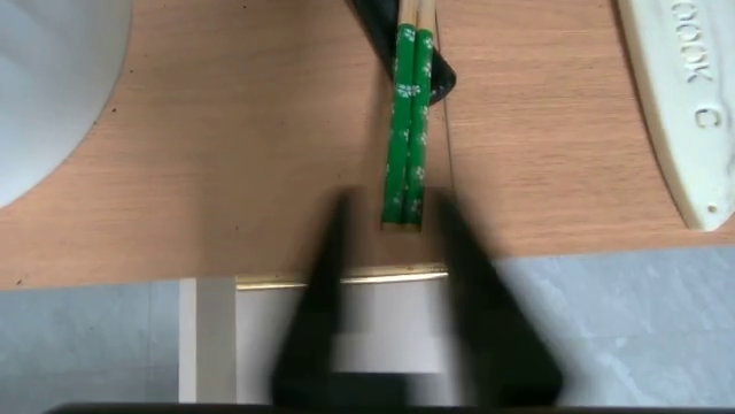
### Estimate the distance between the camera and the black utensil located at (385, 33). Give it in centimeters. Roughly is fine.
16 centimeters

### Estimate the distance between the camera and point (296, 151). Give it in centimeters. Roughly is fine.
16 centimeters

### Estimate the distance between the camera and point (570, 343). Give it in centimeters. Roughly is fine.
89 centimeters

